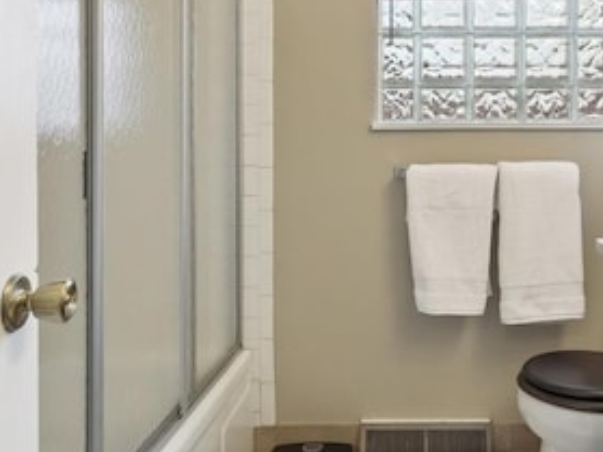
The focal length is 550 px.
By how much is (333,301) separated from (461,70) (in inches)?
37.7

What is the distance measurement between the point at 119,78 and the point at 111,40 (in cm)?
9

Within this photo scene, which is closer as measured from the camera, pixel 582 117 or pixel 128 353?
pixel 128 353

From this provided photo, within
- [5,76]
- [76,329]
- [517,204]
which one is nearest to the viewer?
[5,76]

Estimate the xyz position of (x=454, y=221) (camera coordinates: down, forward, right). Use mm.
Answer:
(-17, 1806, 525)

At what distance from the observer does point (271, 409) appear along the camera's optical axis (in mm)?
2124

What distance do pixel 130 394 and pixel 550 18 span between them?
1.73m

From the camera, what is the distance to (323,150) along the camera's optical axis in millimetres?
1982

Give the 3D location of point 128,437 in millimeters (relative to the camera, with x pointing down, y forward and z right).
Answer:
(449, 1396, -350)

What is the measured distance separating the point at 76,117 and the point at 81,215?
0.61 feet

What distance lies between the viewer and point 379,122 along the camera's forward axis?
192 cm

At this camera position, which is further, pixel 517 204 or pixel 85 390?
pixel 517 204

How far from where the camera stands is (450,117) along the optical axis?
1.93 meters

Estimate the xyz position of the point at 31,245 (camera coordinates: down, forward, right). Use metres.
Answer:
(0.02, 0.76, -0.31)

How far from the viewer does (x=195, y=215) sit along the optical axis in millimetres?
1713

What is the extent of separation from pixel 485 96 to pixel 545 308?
0.78 m

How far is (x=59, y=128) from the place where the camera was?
1099mm

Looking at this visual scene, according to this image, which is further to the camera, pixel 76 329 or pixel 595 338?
pixel 595 338

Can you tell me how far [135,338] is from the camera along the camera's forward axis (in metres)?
1.42

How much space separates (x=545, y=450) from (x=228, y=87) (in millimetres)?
1495

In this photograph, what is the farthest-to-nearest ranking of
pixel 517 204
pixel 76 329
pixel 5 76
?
pixel 517 204
pixel 76 329
pixel 5 76

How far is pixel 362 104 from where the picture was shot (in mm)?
1925

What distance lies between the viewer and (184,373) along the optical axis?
5.49 feet
